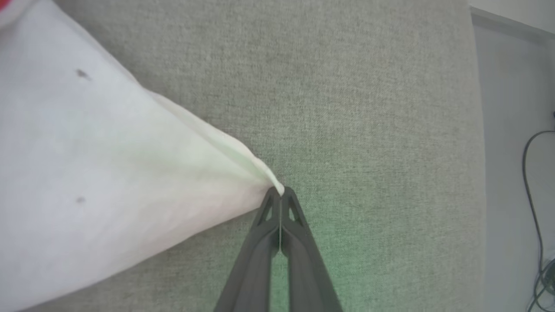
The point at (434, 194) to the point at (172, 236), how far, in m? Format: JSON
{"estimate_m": 0.156}
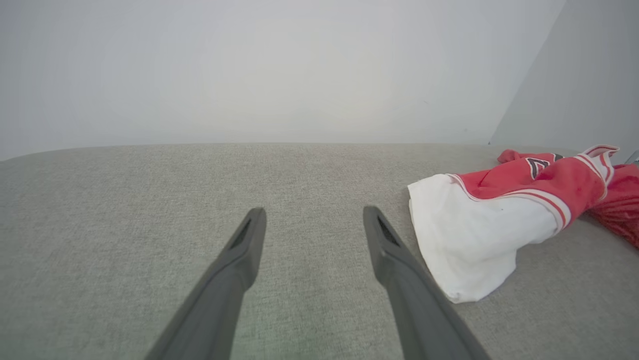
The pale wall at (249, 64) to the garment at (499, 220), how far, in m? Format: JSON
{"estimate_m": 0.388}
